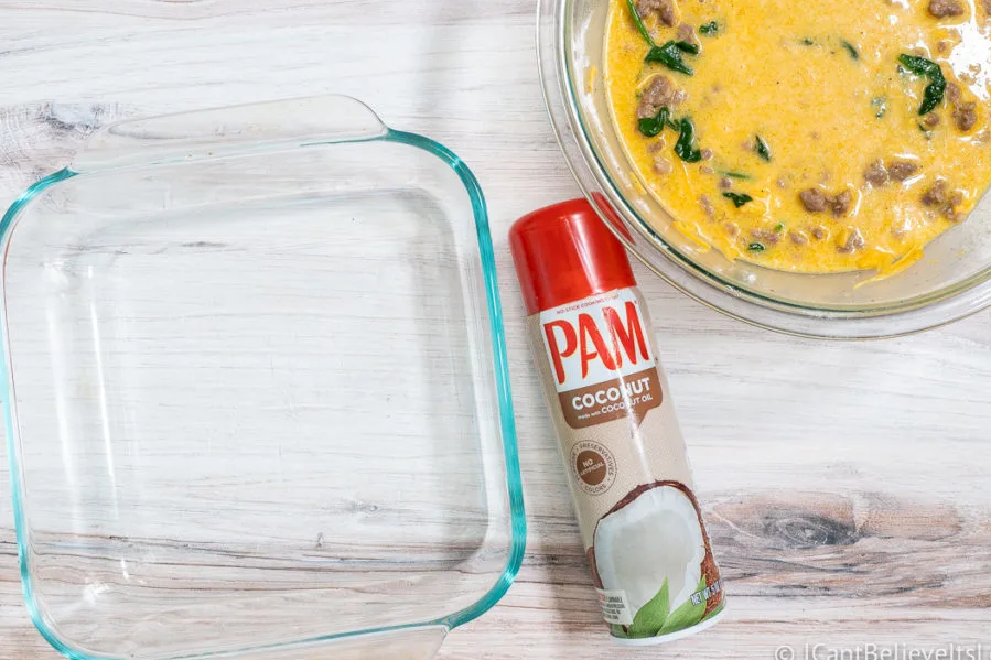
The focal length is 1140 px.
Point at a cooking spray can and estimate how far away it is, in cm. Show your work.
Pixel: (614, 429)
Edges: (557, 205), (675, 638)
Size in pixels = √((675 - 557)² + (638 - 205)²) = 449 px
Physical size ≈ 19.3 cm
Depth = focal length · physical size / size in pixels = 1140 · 19.3 / 449 = 49.0 cm
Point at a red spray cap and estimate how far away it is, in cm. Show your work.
Pixel: (567, 256)
Edges: (512, 249), (629, 262)
Size in pixels = √((629 - 512)² + (262 - 249)²) = 118 px
Physical size ≈ 5.1 cm
Depth = focal length · physical size / size in pixels = 1140 · 5.1 / 118 = 49.3 cm
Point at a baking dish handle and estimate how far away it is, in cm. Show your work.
Pixel: (228, 132)
Edges: (75, 159), (375, 114)
Size in pixels = √((375 - 75)² + (159 - 114)²) = 303 px
Physical size ≈ 14.2 cm
Depth = focal length · physical size / size in pixels = 1140 · 14.2 / 303 = 53.4 cm
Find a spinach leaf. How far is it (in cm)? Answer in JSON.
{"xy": [656, 51], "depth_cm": 49.4}
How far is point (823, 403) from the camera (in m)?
0.535
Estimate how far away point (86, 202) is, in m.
0.546
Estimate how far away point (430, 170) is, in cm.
53.8
